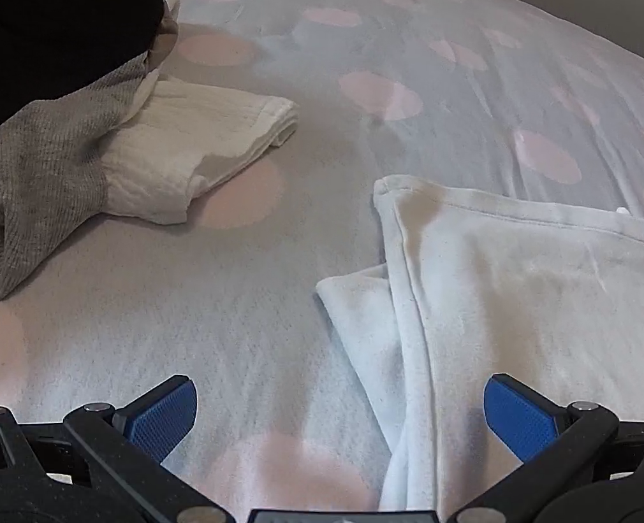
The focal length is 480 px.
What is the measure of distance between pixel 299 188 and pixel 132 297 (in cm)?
11.5

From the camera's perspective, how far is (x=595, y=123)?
0.450 metres

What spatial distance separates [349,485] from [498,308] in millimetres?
111

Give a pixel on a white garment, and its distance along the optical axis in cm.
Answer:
(563, 288), 24.5 cm

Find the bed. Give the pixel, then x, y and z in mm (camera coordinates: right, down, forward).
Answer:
(341, 53), at (17, -193, 414)

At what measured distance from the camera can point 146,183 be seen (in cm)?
22.1

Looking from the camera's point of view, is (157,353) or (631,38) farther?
(631,38)

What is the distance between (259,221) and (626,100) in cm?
61.1

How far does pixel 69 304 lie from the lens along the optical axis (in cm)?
18.8

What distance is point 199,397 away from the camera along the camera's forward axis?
0.174 meters

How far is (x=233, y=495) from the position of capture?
0.150 m

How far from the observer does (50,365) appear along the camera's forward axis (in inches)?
6.61

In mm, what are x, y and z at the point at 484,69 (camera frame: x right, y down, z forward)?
(176, -211, 470)

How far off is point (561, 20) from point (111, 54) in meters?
1.040

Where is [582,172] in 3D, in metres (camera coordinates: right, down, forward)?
(0.219, -0.077, 0.357)

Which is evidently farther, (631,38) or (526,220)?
(631,38)

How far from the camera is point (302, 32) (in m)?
0.440

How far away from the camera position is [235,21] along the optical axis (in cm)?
43.9

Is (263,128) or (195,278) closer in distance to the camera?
(195,278)
